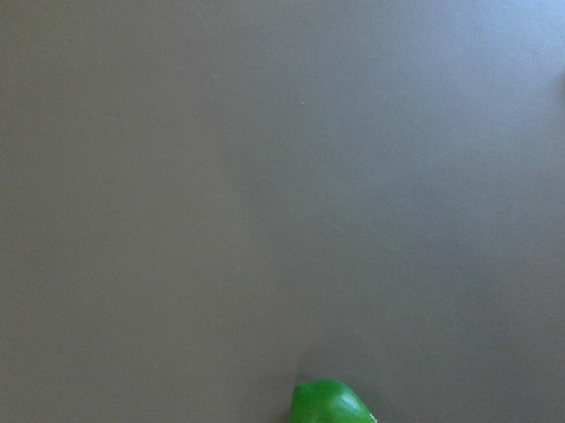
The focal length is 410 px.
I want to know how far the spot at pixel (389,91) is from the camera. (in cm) 34.6 cm
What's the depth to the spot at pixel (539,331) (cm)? 33.2 cm
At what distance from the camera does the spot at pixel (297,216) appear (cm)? 30.0 cm
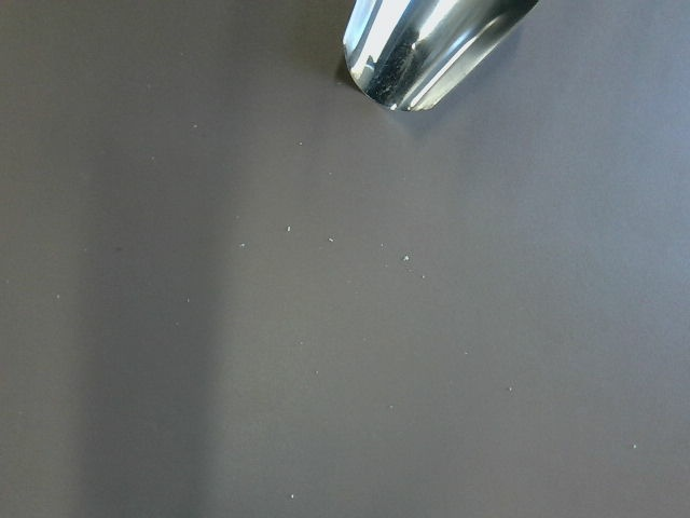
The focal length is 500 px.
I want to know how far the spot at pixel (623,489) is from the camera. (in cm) 37.6 cm
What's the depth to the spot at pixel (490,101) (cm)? 32.4 cm
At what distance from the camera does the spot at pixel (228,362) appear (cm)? 33.9 cm
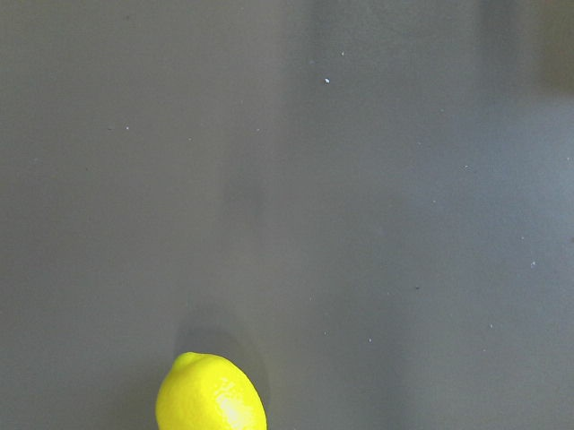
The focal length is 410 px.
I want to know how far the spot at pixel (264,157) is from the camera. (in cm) 32.2 cm
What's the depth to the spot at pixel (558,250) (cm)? 28.4 cm
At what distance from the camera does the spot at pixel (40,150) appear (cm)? 35.5 cm
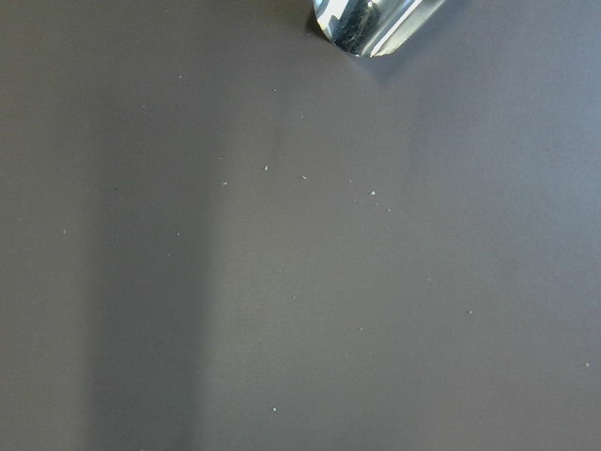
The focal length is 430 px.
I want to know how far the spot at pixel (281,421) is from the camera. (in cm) 35.2 cm
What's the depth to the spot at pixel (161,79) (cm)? 30.5 cm
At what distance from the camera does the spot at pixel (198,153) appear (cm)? 31.4 cm
